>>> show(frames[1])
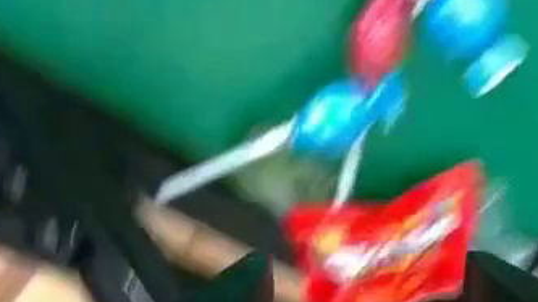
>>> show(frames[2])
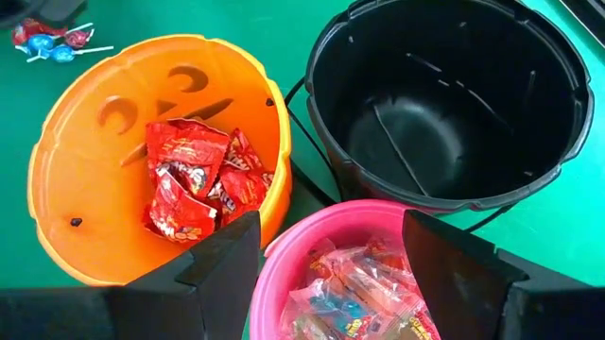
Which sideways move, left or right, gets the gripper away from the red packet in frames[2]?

Right

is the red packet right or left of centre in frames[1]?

Right

